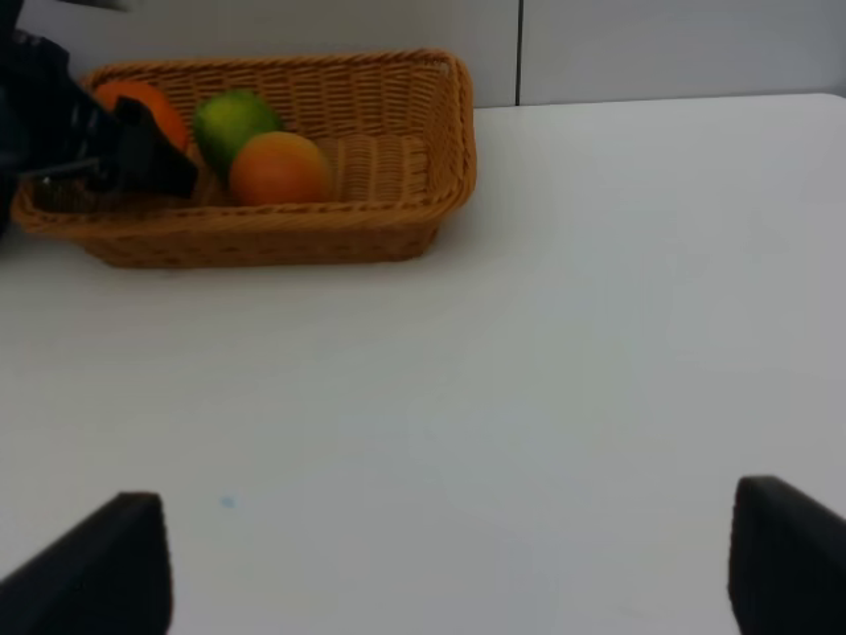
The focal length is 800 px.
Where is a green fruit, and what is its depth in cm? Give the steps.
Pixel: (235, 115)
Opposite edges: (202, 152), (261, 99)
Span in pixels = √((261 - 202)² + (152 - 99)²) = 79 px
Physical span ≈ 5.7 cm
Depth = focal length · physical span / span in pixels = 800 · 5.7 / 79 = 57.7 cm
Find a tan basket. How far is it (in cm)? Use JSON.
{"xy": [389, 115], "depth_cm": 64.1}
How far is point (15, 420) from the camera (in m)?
0.473
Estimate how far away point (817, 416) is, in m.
0.451
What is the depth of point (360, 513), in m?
0.421
